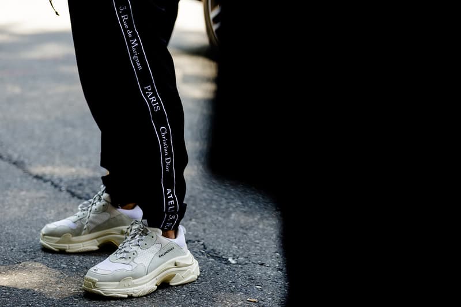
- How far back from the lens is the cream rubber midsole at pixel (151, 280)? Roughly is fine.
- about 2.4 m
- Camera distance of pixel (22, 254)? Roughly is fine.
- about 2.6 m
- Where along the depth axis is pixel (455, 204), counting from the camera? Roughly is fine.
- about 1.6 m
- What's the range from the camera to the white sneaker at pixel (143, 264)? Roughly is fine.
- about 2.4 m
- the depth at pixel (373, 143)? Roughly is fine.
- about 1.5 m
